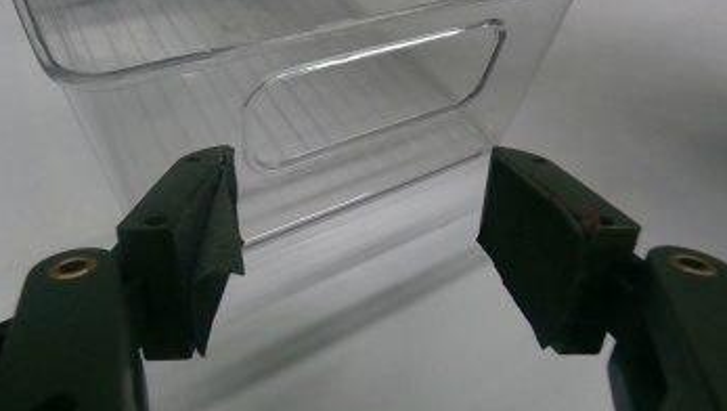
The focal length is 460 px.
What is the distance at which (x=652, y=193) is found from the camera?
20.4cm

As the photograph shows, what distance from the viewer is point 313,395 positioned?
5.14 inches

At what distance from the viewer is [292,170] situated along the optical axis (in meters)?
0.181

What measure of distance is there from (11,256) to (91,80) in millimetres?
96

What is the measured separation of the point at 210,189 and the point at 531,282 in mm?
66

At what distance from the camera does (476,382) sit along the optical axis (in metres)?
0.140

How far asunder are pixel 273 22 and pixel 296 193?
0.121 m

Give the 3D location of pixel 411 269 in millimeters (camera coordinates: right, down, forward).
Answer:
(17, 23, 162)

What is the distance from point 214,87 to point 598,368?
5.63 inches

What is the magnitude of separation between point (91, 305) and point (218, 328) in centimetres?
8.0

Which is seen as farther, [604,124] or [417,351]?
[604,124]

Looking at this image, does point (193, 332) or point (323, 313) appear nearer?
point (193, 332)

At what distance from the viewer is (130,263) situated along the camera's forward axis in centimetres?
7.3

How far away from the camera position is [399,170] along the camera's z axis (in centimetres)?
18.9

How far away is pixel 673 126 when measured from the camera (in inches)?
9.33

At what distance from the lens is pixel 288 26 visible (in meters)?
0.244

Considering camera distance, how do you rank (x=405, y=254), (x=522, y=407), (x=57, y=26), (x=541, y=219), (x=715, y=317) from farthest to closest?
(x=57, y=26) > (x=405, y=254) > (x=522, y=407) > (x=541, y=219) > (x=715, y=317)

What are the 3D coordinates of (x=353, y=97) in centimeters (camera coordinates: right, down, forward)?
(-0.5, -5.0, 21.4)

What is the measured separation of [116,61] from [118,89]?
0.147m

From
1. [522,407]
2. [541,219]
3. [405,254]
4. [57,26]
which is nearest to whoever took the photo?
[541,219]

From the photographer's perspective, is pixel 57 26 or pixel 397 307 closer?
pixel 397 307

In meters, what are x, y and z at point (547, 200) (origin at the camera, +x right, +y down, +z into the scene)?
(0.034, -0.001, 0.087)

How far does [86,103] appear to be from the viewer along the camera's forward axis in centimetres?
8.7
